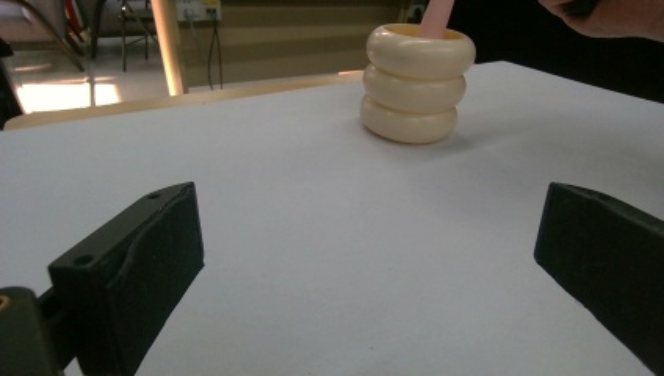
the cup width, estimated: 9.7 cm
